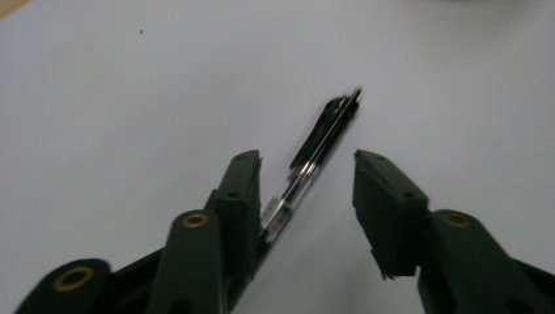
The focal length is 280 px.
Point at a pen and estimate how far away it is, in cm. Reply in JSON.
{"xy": [342, 107], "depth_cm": 16.0}
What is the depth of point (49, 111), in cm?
18.0
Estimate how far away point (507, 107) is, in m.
0.153
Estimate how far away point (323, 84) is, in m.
0.169
